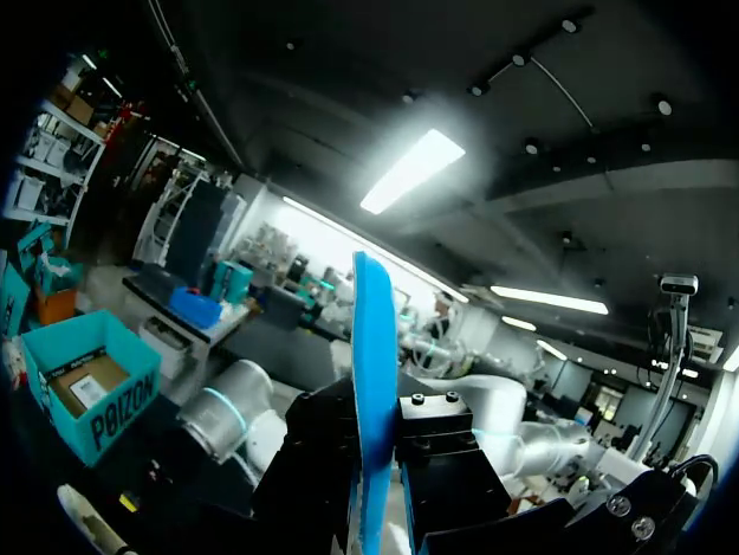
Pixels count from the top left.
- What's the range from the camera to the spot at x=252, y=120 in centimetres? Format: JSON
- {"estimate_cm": 355}
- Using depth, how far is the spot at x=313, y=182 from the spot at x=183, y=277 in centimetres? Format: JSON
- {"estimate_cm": 430}
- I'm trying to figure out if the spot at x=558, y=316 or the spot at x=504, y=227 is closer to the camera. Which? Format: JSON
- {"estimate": "spot at x=504, y=227"}
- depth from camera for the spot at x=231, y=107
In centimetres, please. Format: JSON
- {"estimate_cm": 326}
